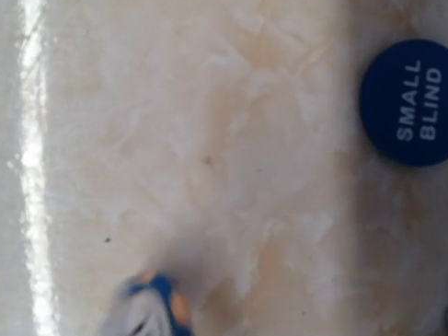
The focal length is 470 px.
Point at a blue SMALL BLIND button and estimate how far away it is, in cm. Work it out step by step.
Position in the image: (418, 102)
Opposite edges: (418, 40), (418, 166)
Apparent size = 166 − 40 = 126 px
True size ≈ 4.8 cm
Distance from the camera = focal length × true size / apparent size = 470 × 4.8 / 126 = 17.9 cm
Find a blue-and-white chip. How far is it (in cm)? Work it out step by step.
Position in the image: (152, 330)
Opposite edges: (103, 322), (190, 322)
Apparent size = 190 − 103 = 87 px
True size ≈ 3.2 cm
Distance from the camera = focal length × true size / apparent size = 470 × 3.2 / 87 = 17.3 cm
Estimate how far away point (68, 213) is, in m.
0.162
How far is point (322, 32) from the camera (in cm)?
16.8
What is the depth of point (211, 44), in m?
0.164
